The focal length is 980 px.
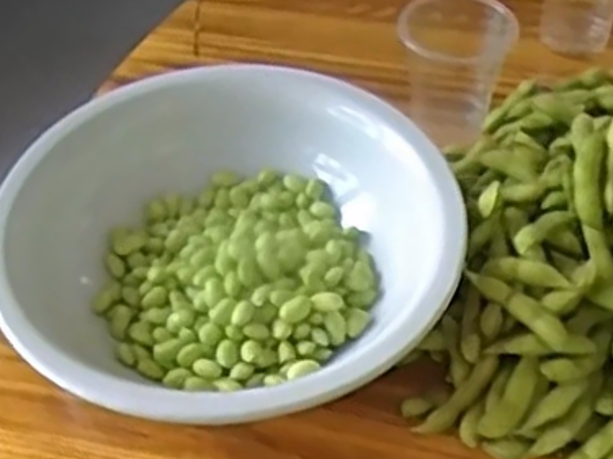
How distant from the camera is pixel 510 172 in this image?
1.699ft

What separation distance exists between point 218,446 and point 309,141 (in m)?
0.179

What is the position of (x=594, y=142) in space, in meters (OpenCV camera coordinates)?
(0.143, -0.043, 0.487)

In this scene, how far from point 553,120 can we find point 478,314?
16.9 cm

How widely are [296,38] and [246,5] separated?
0.161 ft

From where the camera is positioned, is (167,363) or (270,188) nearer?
(167,363)

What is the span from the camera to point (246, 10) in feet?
2.311

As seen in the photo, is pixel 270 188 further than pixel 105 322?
Yes

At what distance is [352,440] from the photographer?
1.498 feet

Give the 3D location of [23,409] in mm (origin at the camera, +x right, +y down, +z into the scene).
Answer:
(-138, 88, 481)

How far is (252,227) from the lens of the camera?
0.512 meters

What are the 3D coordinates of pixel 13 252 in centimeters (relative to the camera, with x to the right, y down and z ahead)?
(-14.2, 1.1, 47.3)

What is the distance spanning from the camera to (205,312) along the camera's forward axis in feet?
1.546

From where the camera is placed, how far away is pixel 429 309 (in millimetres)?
431

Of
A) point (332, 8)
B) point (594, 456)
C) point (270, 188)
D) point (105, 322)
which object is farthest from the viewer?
point (332, 8)

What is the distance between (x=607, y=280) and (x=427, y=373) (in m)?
0.096

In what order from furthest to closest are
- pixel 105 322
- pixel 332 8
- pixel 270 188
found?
pixel 332 8, pixel 270 188, pixel 105 322

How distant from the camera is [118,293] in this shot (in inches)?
19.52

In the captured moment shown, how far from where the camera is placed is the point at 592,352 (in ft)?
1.463

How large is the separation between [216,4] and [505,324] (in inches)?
14.20

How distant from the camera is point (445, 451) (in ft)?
1.478

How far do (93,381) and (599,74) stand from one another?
382 millimetres

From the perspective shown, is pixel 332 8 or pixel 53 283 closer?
pixel 53 283
